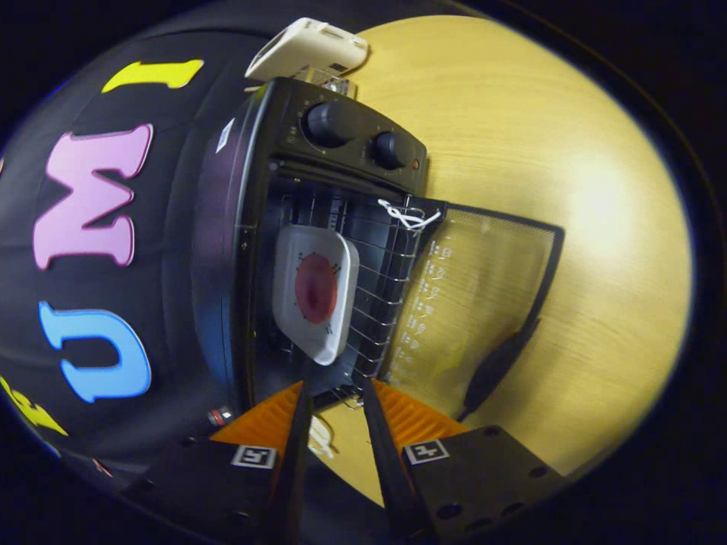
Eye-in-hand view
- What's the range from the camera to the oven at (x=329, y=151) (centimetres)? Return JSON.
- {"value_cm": 14.2}
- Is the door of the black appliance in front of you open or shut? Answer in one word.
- Open
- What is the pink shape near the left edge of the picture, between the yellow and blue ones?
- A letter M
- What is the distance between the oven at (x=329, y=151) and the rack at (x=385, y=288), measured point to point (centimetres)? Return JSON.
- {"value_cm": 16.0}
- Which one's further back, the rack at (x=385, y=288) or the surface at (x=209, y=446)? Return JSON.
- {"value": "rack at (x=385, y=288)"}
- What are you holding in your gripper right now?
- I'm not holding anything; there is nothing between my fingers.
